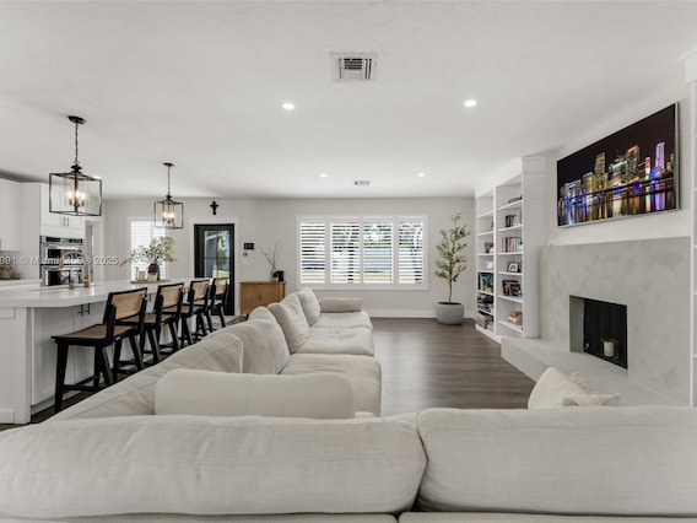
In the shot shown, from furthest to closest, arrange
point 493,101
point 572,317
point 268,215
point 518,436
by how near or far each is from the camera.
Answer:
1. point 268,215
2. point 572,317
3. point 493,101
4. point 518,436

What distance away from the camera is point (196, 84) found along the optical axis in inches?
113

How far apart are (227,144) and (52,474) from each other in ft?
13.1

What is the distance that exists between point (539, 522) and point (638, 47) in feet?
9.35

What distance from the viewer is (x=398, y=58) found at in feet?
8.15

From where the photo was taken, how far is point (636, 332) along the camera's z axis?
10.7 feet

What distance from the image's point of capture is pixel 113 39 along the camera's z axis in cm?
230

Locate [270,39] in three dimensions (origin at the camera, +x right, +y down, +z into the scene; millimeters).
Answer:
(-470, -1339, 2295)

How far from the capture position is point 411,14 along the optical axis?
6.71 ft

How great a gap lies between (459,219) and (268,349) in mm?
6172

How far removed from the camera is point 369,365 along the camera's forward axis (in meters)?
2.77

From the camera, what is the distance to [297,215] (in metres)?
8.00

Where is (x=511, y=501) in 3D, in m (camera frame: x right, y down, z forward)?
(0.35, 0.52, 0.82)

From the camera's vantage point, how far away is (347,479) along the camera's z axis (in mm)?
794

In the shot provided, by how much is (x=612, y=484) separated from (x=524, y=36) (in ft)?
7.69

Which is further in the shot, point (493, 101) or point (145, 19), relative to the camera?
point (493, 101)

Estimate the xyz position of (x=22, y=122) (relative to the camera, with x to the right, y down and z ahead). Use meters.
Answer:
(-3.13, -1.34, 3.68)

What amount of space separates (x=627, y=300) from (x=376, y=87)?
2.86m

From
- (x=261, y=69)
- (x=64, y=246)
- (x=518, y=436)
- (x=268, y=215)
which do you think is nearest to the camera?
(x=518, y=436)

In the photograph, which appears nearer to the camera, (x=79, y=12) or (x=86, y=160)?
(x=79, y=12)

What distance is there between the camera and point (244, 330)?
2.31 metres

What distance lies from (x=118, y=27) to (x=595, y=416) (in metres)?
2.85

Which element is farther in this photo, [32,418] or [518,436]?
[32,418]
